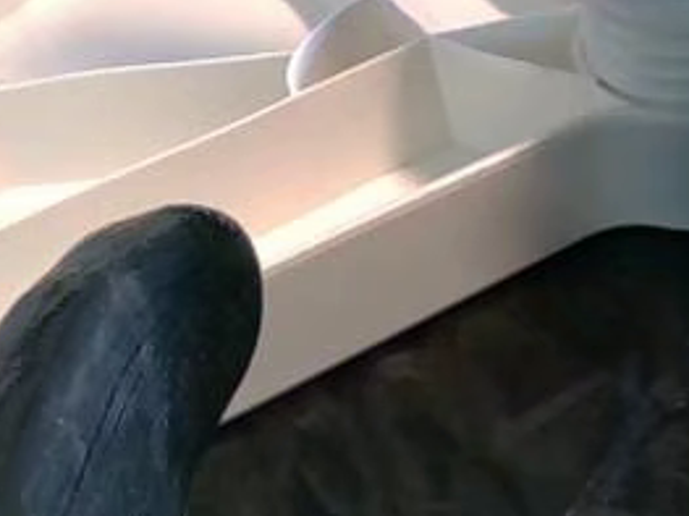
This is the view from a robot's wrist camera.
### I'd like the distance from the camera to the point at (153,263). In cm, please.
8.4 centimetres, roughly.

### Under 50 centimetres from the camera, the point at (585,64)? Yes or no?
yes

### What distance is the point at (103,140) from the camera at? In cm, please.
Somewhere near 27.4 centimetres.

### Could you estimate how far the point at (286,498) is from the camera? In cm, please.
21.0 centimetres, roughly.

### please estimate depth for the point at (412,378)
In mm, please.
221 millimetres from the camera.

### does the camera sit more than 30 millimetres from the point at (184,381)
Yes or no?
yes

